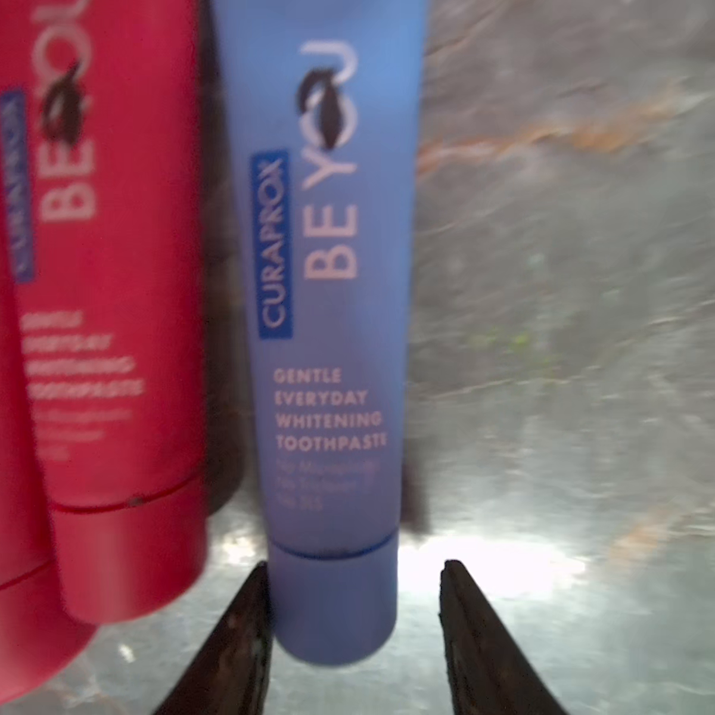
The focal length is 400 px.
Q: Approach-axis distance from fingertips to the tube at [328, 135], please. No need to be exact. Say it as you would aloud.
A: one centimetre
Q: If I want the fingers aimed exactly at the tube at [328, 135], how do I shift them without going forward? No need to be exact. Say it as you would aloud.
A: one centimetre to the left, then nine centimetres up
